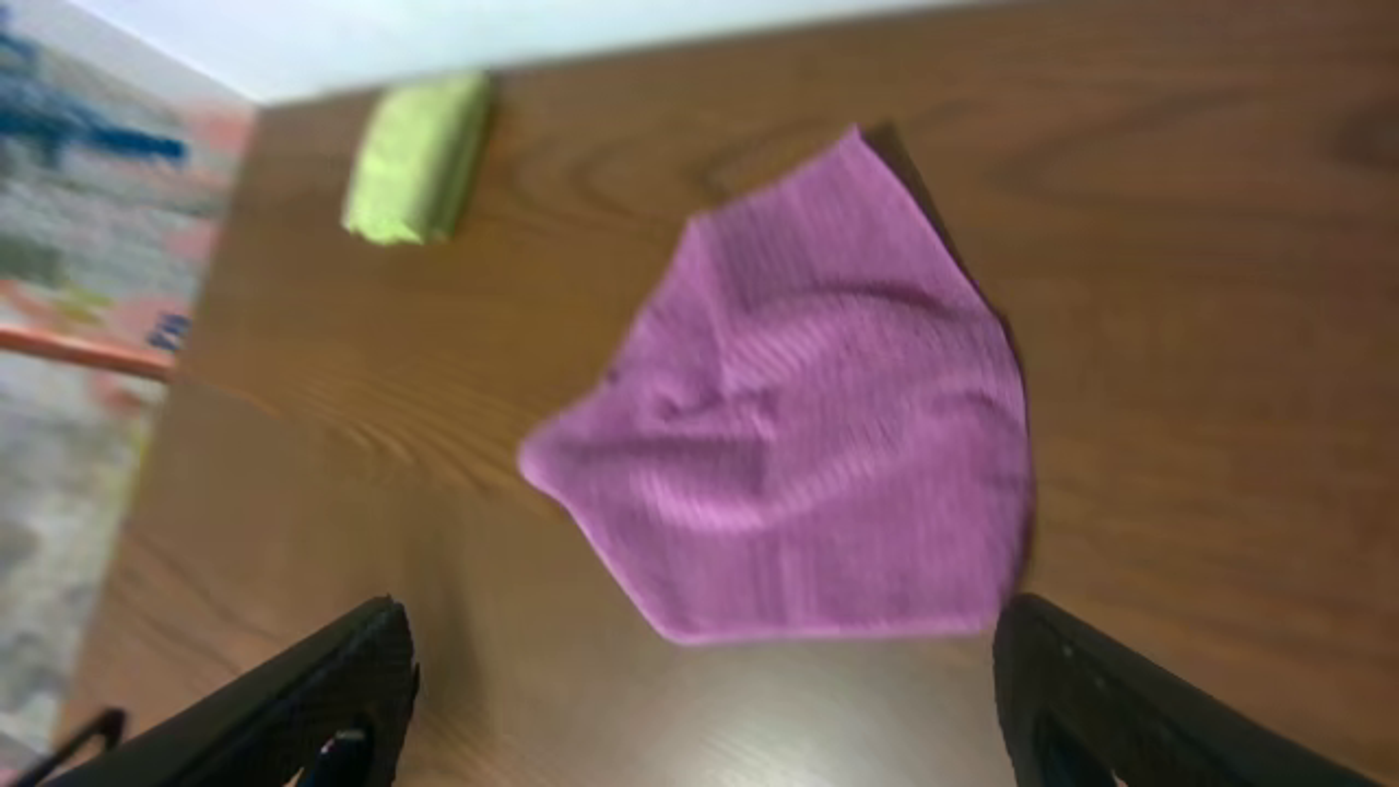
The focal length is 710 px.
The green cloth at (416, 165) should sit in the middle of the final image. Trimming is not allowed, only adding canvas: which side, right or left?
=> left
If only a small patch of counter is free, is the purple cloth at (783, 468) the worse one to put there rather than the green cloth at (416, 165)?
=> yes
